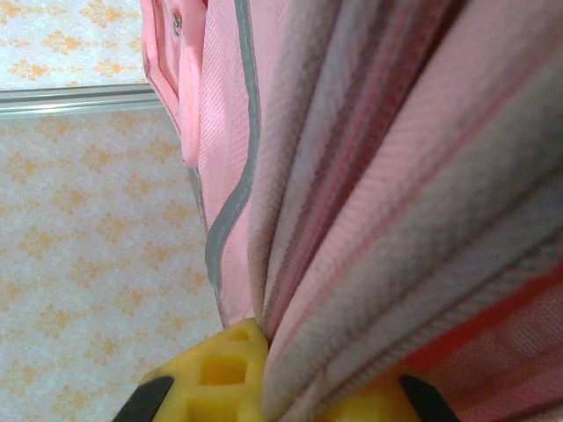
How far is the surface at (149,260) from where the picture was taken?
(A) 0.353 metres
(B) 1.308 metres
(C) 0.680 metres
(C) 0.680 metres
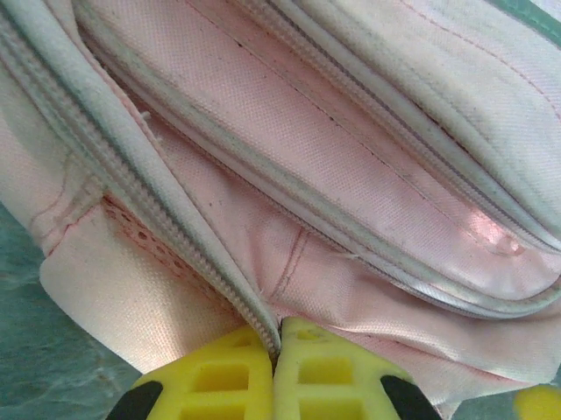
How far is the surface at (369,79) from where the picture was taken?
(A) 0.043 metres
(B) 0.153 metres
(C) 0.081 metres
(C) 0.081 metres
